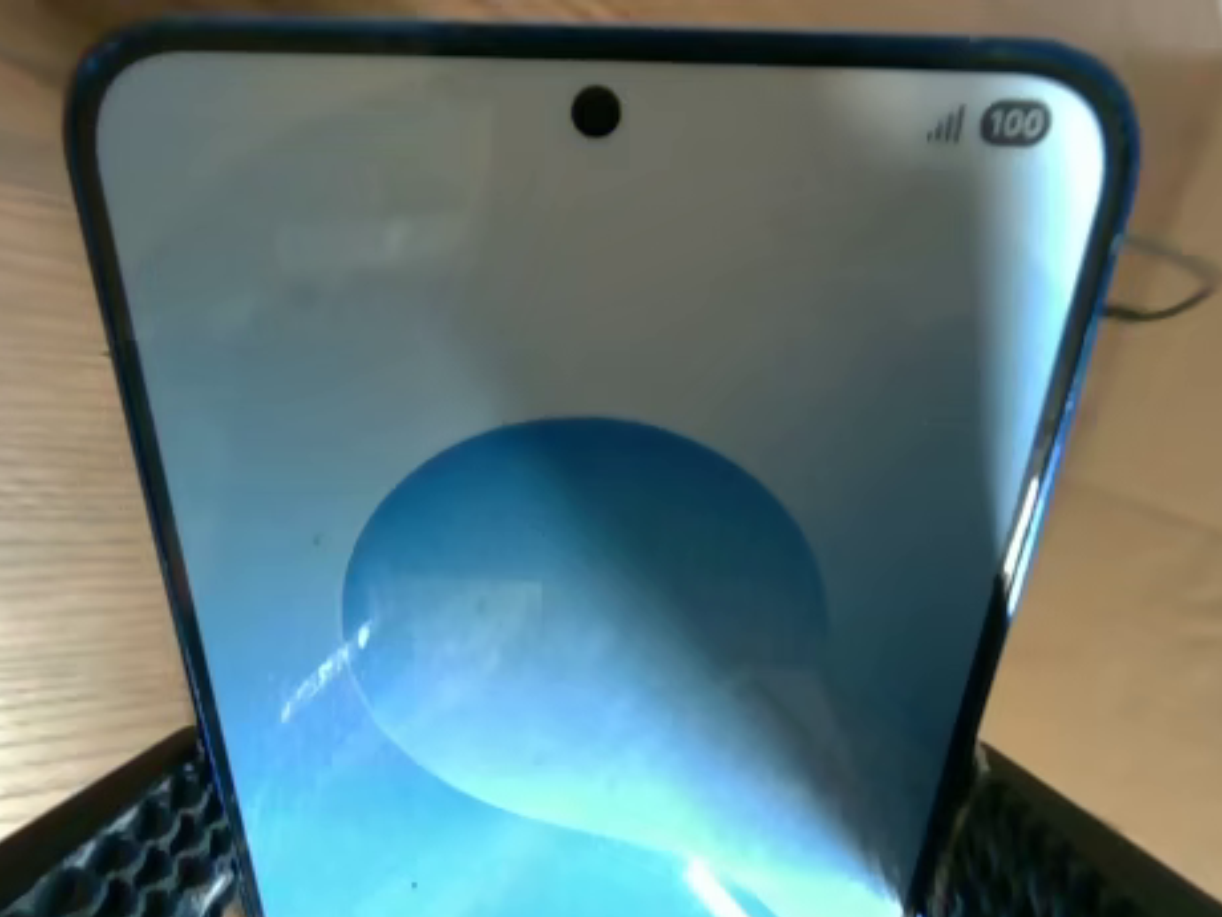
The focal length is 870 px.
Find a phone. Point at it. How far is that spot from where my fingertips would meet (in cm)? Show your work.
Where the fingertips would meet: pixel (585, 785), depth ≈ 9.5 cm
Phone: pixel (601, 306), depth ≈ 6.7 cm
Ahead = object depth − fingertip depth = 6.7 − 9.5 = -2.8 cm
Right of the fingertips ≈ 0.2 cm
Down from the fingertips ≈ -4.7 cm
Total distance = √(ahead² + right² + down²) = √((-2.8)² + 0.2² + (-4.7)²) = 5.5 cm
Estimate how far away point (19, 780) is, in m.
0.218
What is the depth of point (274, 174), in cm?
6.3
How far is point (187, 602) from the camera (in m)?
0.078
